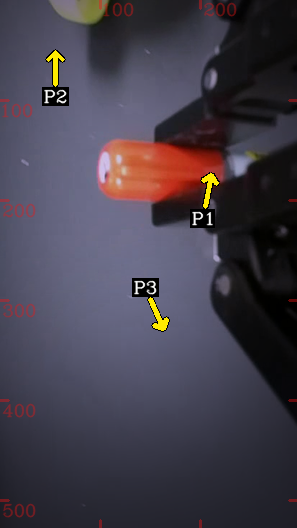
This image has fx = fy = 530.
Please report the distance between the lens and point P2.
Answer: 367 millimeters
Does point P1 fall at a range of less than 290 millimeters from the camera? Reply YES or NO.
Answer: YES
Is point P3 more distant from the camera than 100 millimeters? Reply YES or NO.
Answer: YES
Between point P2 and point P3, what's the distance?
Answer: 207 millimeters
